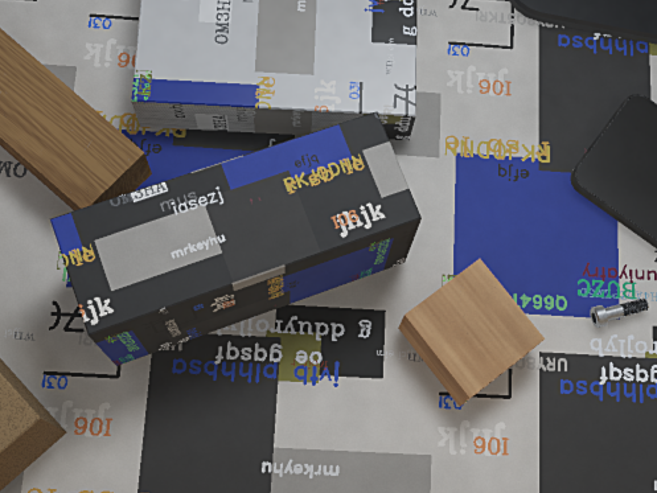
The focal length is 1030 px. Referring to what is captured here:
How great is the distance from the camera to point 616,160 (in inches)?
24.37

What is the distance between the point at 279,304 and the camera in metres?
0.587

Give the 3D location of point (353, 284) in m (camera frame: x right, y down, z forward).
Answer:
(0.015, 0.022, 0.600)

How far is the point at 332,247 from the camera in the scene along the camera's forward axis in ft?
1.697

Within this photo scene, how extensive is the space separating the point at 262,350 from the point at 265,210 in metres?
0.101

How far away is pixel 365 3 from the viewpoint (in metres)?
0.610

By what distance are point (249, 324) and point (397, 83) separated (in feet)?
0.532

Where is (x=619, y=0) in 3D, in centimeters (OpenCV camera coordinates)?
(18.4, -15.6, 64.8)

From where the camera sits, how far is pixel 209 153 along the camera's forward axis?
620mm

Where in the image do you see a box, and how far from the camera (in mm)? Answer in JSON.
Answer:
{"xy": [238, 238], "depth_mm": 517}

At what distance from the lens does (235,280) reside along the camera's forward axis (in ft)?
1.676

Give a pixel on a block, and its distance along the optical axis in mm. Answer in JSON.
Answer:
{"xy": [31, 113], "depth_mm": 588}

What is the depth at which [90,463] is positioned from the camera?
56.6 cm

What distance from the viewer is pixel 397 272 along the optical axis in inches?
23.73

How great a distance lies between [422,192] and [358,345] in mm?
101

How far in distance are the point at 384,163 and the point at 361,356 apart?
12.0cm
